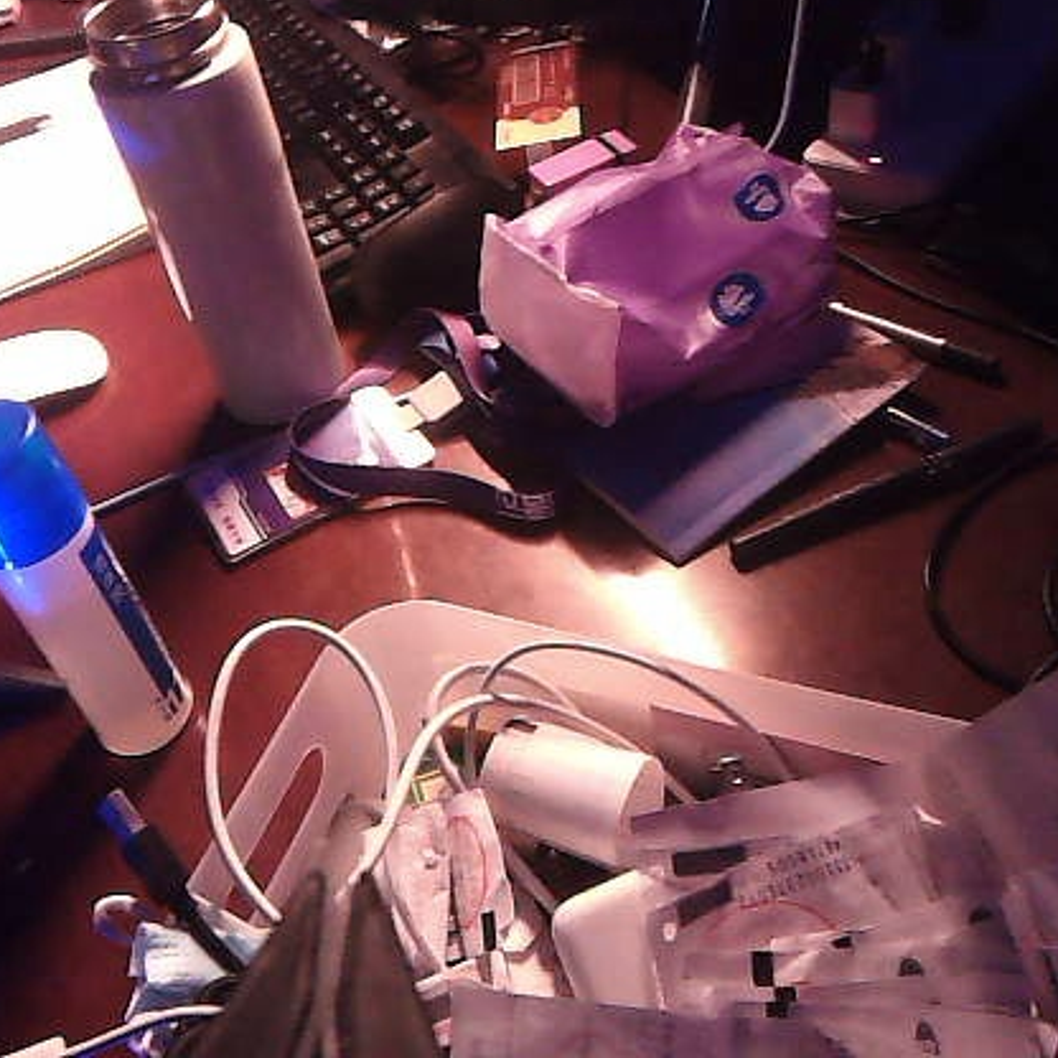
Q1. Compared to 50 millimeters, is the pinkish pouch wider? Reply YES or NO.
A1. YES

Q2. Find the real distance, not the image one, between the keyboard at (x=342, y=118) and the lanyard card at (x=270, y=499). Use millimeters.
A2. The estimated distance from the lanyard card to the keyboard is 299 millimeters.

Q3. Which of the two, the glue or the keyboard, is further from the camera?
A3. Comparing how far the glue and the keyboard are from the camera, the farther is the keyboard.

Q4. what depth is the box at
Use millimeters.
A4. The box has a depth from the camera of 354 millimeters.

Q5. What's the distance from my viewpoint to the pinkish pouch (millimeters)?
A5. Relative to the camera, the pinkish pouch sits at a depth of 488 millimeters.

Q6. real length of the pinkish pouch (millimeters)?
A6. The span of the pinkish pouch along its longest direction is 158 millimeters.

